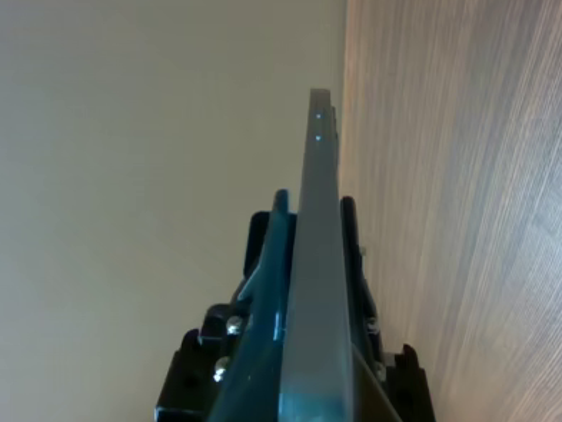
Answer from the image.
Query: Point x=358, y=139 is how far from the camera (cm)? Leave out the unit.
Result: 56.6
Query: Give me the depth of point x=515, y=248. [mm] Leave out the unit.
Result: 380
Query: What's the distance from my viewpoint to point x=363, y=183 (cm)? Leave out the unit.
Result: 59.3
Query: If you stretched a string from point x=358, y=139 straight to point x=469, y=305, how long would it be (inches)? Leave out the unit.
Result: 9.1
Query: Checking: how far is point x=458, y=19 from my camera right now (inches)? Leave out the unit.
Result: 13.9
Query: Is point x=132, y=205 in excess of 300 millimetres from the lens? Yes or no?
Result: yes
